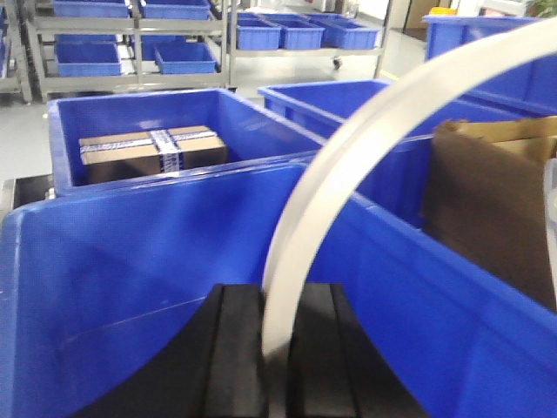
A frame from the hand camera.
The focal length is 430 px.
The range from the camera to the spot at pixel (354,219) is 17 in.
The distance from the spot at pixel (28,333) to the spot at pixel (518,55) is 13 in.
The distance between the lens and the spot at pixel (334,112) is 42 in.
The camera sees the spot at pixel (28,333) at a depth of 12 in.
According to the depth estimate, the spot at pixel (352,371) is 3 in from the camera.
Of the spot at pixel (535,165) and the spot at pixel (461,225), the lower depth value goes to the spot at pixel (535,165).
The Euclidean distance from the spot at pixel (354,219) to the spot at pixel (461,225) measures 9 in.
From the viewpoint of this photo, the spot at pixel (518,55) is 4 in away.
